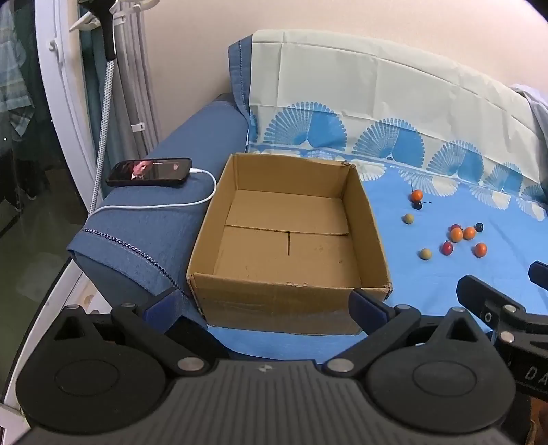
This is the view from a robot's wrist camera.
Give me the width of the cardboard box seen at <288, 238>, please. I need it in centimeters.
28.9 cm
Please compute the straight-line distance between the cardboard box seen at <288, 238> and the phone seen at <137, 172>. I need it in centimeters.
32.4 cm
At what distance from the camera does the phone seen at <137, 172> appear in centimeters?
42.0 cm
